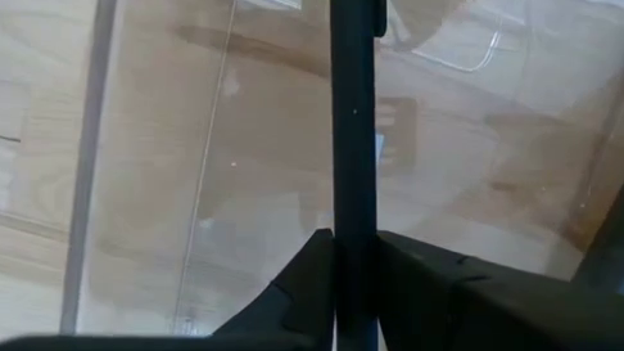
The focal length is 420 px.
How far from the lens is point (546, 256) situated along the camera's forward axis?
178 mm

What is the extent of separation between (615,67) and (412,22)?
0.082 meters

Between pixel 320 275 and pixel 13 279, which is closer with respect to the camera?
pixel 320 275

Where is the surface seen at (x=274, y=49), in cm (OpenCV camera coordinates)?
(-1.3, -4.2, 14.2)

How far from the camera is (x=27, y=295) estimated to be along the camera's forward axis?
15.8cm

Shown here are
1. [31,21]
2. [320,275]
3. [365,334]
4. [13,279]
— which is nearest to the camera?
[320,275]

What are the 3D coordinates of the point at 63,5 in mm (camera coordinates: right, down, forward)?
(-78, -53, 132)

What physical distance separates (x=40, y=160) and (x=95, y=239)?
0.110 ft

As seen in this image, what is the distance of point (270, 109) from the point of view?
0.148 meters

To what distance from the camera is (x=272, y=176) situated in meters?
0.155

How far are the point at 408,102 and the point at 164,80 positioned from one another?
85 mm

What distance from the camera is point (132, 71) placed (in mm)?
140

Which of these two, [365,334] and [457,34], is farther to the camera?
[457,34]

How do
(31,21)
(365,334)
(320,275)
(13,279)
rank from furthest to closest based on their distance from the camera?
(13,279) → (31,21) → (365,334) → (320,275)

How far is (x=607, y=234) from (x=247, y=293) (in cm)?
15.2

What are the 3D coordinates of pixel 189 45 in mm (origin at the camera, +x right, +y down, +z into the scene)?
(-40, -43, 139)

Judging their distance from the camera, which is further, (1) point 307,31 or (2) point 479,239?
(2) point 479,239

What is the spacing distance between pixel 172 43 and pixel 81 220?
7.1 cm

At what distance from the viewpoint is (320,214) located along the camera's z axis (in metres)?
0.161

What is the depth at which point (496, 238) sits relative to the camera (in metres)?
0.173

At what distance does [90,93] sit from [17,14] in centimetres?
3.0

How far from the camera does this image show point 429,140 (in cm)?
15.7

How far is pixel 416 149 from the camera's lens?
15.8 cm
